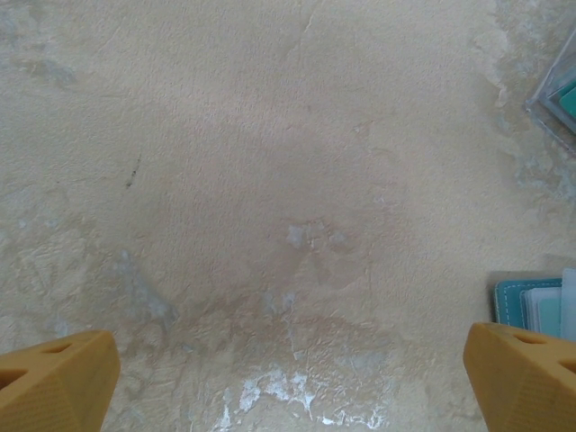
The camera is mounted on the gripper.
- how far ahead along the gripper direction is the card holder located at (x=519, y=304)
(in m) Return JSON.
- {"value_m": 0.063}
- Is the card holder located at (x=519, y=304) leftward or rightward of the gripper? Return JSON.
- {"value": "right"}
